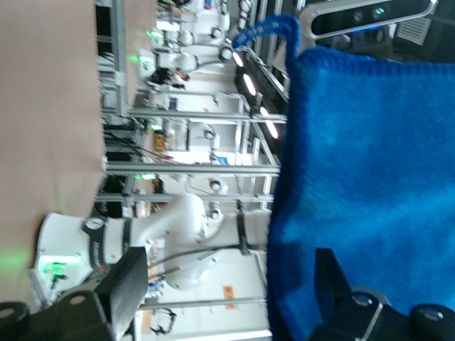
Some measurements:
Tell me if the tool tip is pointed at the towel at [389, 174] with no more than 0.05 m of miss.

no

